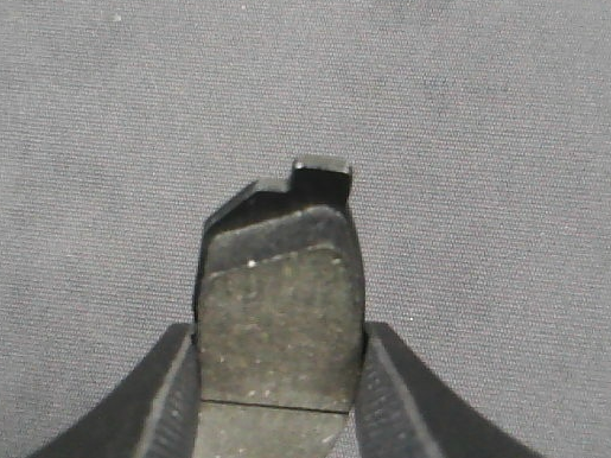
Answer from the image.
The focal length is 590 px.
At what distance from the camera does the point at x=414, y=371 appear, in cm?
9.7 centimetres.
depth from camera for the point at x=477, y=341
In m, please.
About 0.292 metres.
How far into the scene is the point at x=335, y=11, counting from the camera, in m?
Depth: 0.327 metres.
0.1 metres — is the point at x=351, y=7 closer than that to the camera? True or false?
False.
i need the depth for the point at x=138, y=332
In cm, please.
29.6 centimetres, roughly.
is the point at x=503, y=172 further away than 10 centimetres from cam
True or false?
True.
